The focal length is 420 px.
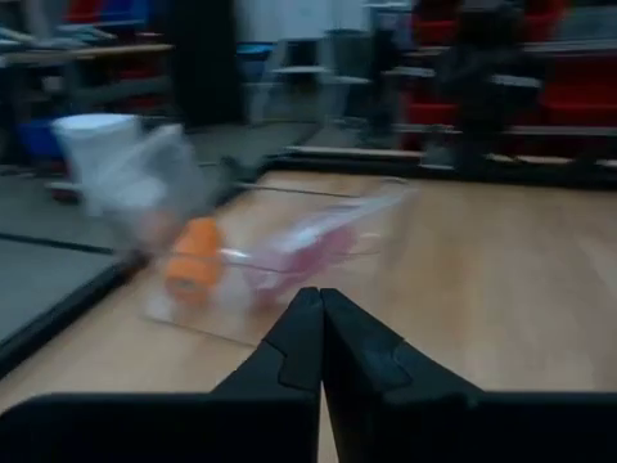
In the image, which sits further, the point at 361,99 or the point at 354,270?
the point at 361,99

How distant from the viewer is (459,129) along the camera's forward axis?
693 millimetres

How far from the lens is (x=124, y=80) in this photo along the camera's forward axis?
362.3 cm

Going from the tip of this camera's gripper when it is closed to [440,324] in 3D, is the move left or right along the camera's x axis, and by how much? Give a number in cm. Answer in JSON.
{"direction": "right", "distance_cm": 11.2}

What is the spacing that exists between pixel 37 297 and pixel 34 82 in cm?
236.7

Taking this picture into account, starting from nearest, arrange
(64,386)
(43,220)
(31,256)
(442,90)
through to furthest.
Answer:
(64,386) → (442,90) → (31,256) → (43,220)

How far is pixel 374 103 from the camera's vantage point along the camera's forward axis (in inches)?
121.60

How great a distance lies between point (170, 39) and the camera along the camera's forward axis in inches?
154.31

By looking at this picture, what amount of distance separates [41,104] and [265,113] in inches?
94.08

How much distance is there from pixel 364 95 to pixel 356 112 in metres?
0.131

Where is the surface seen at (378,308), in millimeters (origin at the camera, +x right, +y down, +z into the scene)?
(65, 72, 394)

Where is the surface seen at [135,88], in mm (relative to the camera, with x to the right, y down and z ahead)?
(-1601, -1326, 3744)

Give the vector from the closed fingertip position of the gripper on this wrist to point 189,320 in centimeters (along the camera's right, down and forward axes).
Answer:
(-11.3, 6.2, 26.7)

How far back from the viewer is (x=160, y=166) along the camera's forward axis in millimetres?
404

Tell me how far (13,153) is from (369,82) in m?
2.903

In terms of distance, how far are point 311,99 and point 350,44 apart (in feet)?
6.242

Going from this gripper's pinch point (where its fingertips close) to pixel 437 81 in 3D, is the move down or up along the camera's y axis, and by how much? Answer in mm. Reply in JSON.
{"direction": "up", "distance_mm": 199}

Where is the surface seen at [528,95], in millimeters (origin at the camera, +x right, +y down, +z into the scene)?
(258, -160, 506)

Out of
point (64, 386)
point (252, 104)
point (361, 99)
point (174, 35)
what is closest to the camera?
point (64, 386)

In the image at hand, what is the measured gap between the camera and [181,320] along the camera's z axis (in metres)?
0.377

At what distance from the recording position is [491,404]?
0.118 feet

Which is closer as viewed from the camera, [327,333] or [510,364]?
[327,333]

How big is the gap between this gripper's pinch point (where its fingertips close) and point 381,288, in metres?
0.323

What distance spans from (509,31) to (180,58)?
13.877ft

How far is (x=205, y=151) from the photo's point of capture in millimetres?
3519

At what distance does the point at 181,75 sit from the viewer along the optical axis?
4214mm

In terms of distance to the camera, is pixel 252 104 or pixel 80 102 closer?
pixel 80 102
